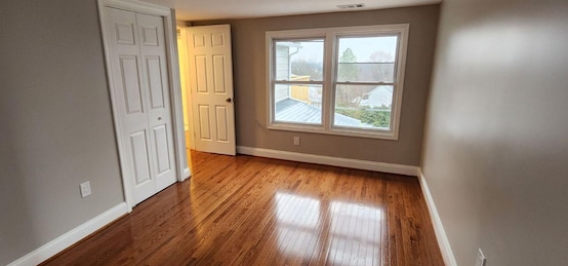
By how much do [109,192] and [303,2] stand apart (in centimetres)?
267

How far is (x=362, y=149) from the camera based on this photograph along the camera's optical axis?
3877 mm

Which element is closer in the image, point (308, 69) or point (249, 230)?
point (249, 230)

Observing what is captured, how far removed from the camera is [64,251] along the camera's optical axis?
216cm

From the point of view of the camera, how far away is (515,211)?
1.25 meters

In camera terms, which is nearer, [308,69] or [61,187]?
[61,187]

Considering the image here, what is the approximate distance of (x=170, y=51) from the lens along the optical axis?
305 cm

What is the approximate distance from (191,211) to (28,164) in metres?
1.37

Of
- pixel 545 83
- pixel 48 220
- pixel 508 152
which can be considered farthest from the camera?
pixel 48 220

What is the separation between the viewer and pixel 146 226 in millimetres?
2534

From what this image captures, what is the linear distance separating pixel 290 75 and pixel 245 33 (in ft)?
2.90

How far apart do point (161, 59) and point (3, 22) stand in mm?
1395

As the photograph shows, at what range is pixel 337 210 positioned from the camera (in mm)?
2852

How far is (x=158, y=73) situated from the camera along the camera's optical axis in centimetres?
298

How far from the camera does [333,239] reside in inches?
93.5

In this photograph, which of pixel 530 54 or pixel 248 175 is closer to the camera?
pixel 530 54

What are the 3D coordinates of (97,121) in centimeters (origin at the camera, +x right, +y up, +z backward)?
(-162, 10, -236)

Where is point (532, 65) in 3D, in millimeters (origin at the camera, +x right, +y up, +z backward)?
(994, 273, -1180)

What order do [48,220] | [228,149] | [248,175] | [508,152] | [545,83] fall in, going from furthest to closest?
1. [228,149]
2. [248,175]
3. [48,220]
4. [508,152]
5. [545,83]

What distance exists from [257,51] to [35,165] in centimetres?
287

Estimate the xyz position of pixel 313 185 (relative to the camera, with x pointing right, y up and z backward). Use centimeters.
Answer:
(34, -63, -342)

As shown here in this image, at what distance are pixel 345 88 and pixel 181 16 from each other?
7.90ft

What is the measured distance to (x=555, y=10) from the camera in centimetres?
105
